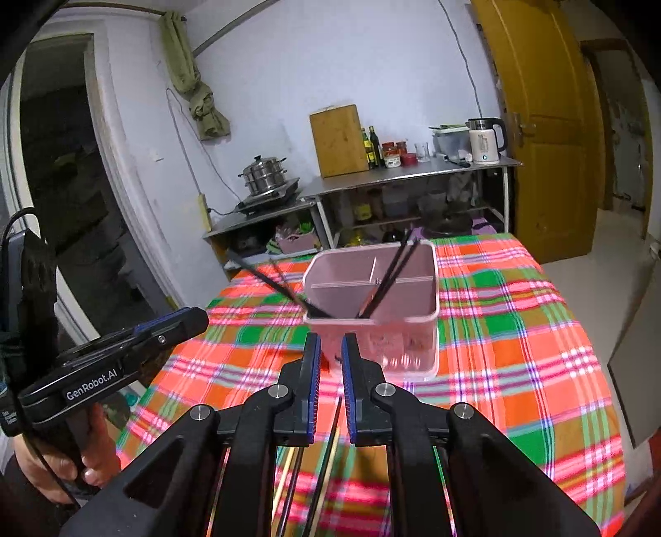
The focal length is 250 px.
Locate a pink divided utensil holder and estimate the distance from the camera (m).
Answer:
(413, 347), 0.255 m

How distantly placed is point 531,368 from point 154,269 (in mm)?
1615

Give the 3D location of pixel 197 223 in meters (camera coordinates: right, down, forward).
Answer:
(-0.786, -0.323, 1.356)

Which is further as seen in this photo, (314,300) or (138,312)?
(138,312)

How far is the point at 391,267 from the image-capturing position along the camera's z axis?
19.8cm

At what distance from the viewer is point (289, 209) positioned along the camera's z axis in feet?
4.121

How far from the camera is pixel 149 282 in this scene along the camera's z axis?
166.9 cm

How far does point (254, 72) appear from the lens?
1243 mm

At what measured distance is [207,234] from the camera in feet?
4.586

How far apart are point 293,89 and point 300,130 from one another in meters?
0.302

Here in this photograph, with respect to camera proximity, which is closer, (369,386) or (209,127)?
(369,386)

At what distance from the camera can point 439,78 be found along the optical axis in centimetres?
109.9

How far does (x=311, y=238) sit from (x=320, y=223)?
10.0 cm

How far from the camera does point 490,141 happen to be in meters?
0.907

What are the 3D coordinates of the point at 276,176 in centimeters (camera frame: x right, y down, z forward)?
(-30.0, -58.0, 136.8)

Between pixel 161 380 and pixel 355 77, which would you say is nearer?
pixel 161 380

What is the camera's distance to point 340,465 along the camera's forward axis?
0.218 meters

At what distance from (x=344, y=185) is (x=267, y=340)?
0.997 m
